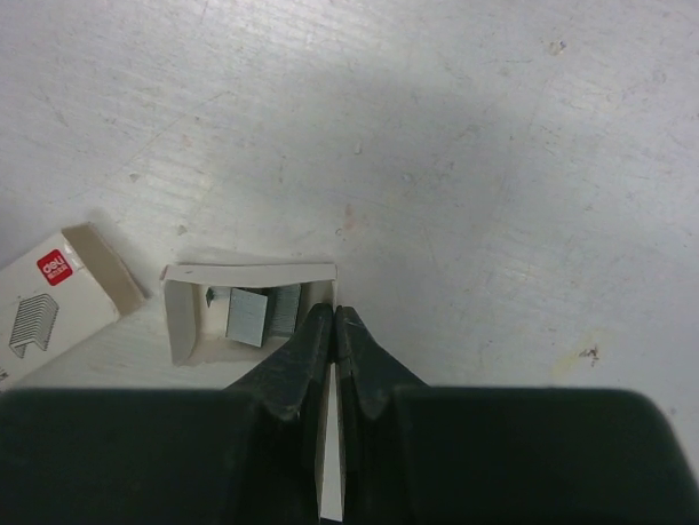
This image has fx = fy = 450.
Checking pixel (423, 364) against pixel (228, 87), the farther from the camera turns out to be pixel (423, 364).
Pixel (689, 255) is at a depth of 5.9 inches.
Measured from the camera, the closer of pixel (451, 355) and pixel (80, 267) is pixel (80, 267).
